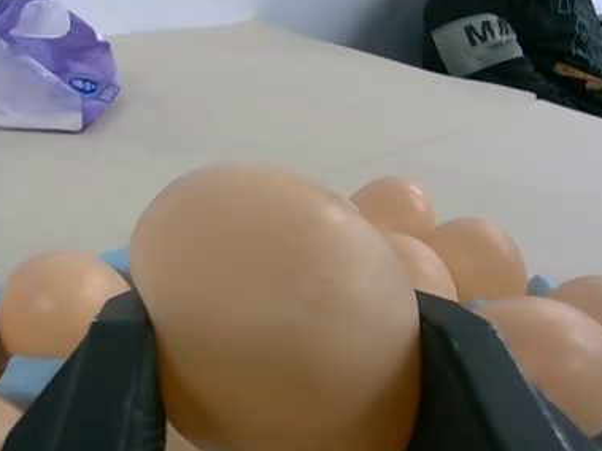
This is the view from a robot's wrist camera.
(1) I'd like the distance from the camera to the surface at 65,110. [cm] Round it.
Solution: approximately 42 centimetres
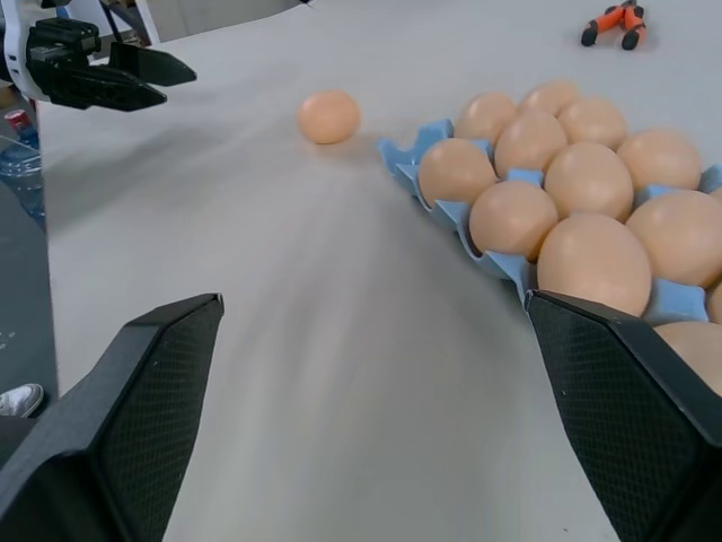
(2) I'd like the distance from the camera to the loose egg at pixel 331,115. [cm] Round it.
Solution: approximately 33 centimetres
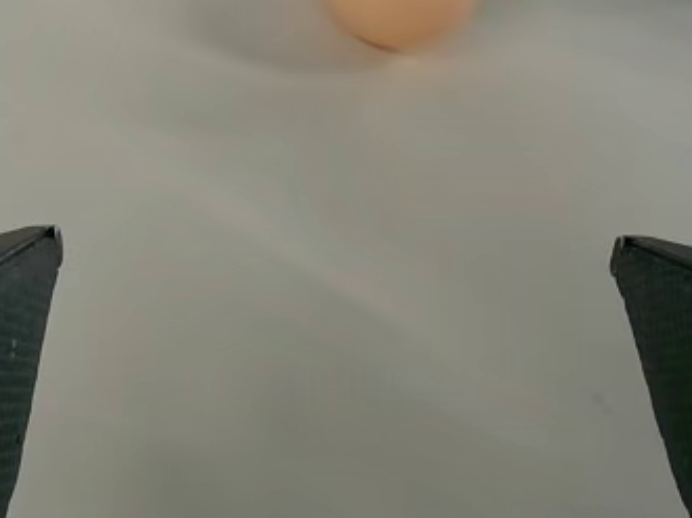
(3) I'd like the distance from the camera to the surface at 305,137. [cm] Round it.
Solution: approximately 18 centimetres
